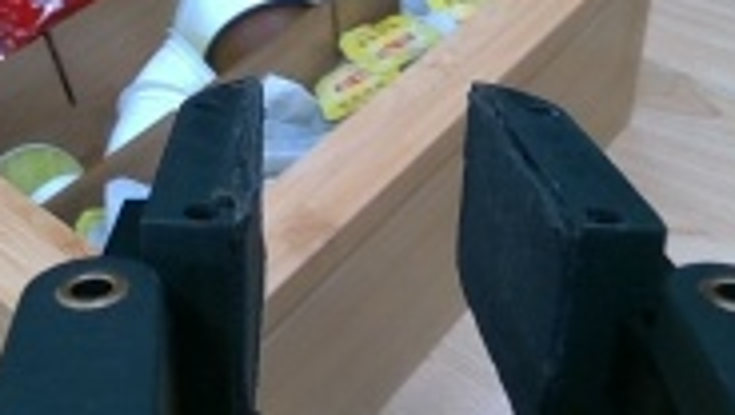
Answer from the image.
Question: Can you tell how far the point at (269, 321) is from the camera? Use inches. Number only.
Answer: 7.6

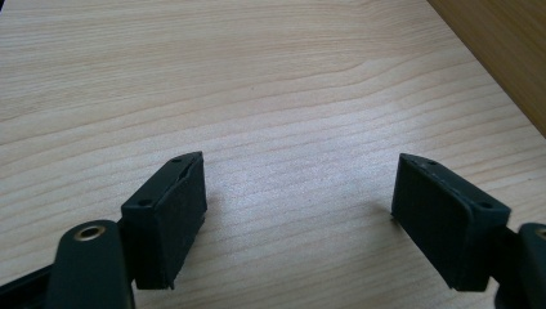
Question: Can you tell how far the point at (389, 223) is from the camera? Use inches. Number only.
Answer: 4.2

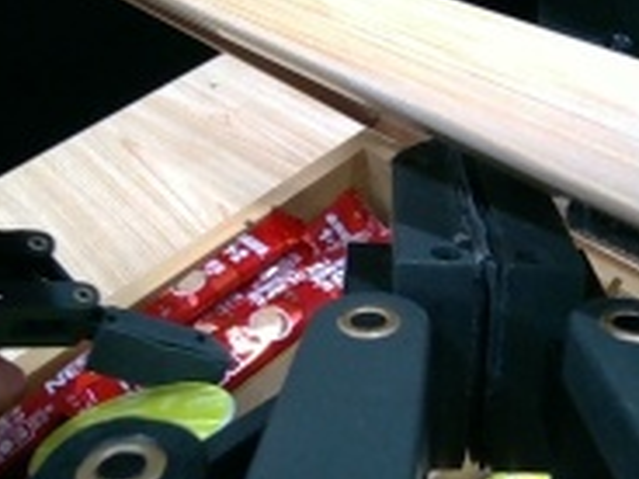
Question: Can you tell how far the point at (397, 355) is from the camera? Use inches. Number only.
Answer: 2.7

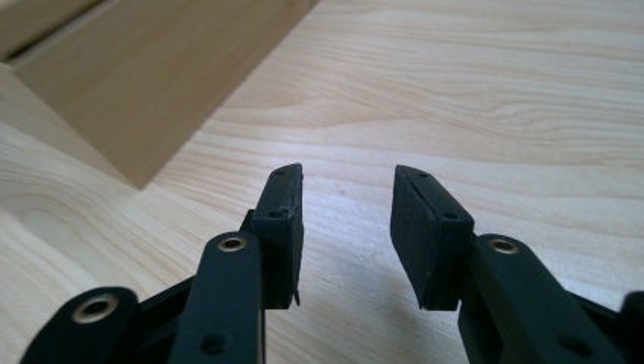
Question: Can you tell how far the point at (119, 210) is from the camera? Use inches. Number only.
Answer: 6.5

